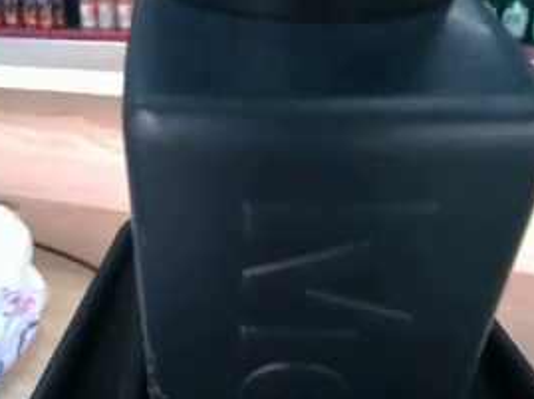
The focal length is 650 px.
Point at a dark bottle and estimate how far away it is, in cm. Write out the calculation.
Pixel: (338, 165)
Endpoints: (135, 238), (521, 238)
Span in the image = 521 - 135 = 386 px
Actual span: about 3.4 cm
Depth = focal length * actual span / span in the image = 650 * 3.4 / 386 = 5.7 cm
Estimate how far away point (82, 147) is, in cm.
70.1
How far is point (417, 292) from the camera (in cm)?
6.1
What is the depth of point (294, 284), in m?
0.060
